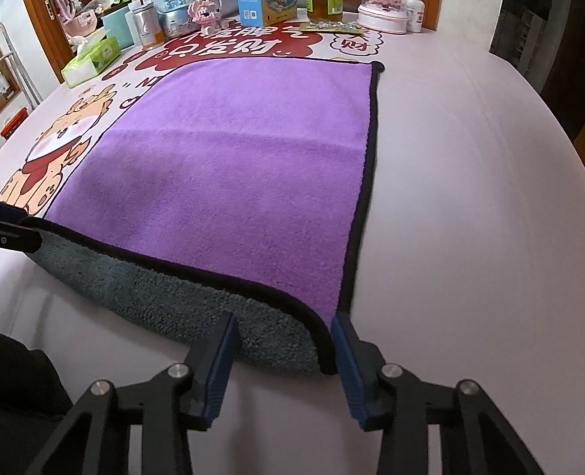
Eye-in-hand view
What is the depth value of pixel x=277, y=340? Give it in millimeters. Around 118 millimeters.
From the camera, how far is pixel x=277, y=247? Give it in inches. About 6.3 inches.
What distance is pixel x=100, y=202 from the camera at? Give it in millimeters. Close to 187 millimeters.
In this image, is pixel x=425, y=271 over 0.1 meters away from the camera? yes
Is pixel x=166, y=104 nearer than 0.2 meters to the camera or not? no
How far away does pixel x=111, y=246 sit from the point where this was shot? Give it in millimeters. The depth is 151 millimeters.
